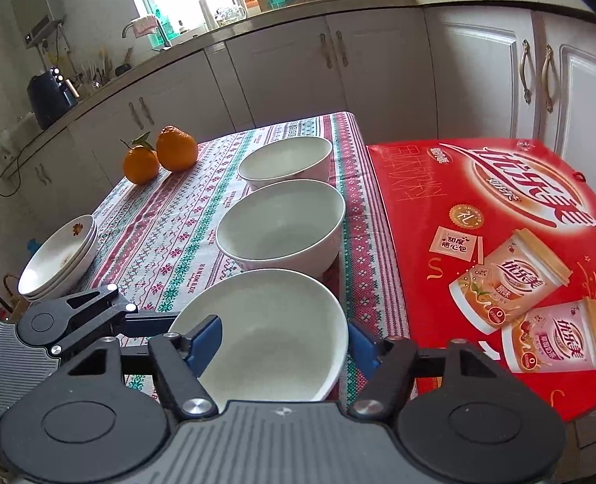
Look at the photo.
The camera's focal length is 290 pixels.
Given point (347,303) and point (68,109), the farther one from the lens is point (68,109).
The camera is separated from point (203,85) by 99.9 cm.
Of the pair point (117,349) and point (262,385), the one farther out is point (262,385).
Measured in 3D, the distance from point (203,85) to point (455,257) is 112.0 cm.
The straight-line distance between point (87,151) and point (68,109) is 28.6 cm.
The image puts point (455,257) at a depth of 24.3 cm.
